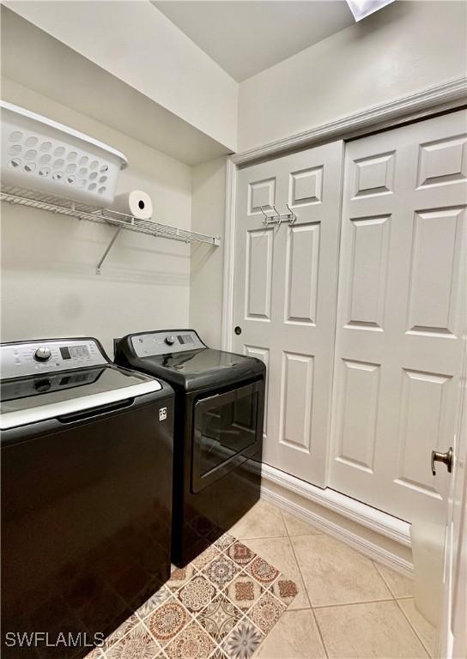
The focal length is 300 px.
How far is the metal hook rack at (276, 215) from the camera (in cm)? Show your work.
Edges: (262, 216), (296, 214)
True size ≈ 20.8 cm
Size in the image = √((296 − 262)² + (216 − 214)²) = 34 px
Distance = focal length × true size / size in the image = 300 × 20.8 / 34 = 183.5 cm
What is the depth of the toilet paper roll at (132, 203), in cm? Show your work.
Edges: (112, 205), (152, 205)
True size ≈ 21.5 cm
Size in the image = 152 − 112 = 40 px
Distance = focal length × true size / size in the image = 300 × 21.5 / 40 = 161.2 cm
